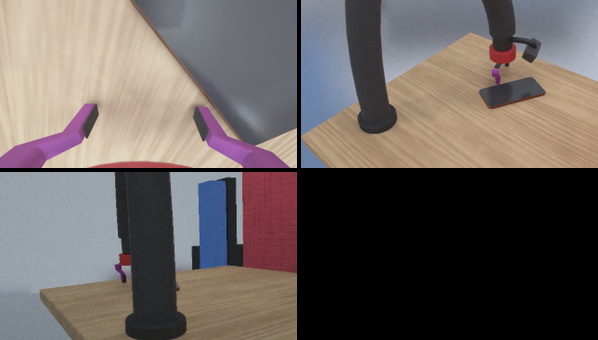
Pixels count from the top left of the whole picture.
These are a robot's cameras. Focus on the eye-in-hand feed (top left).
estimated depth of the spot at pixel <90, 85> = 9.5 cm
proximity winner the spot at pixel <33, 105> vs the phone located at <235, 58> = The phone located at <235, 58>
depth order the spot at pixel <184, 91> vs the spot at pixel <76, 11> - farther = The spot at pixel <184, 91>
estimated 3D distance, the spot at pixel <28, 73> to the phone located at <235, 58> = 13.7 cm
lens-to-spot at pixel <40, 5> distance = 7.2 cm
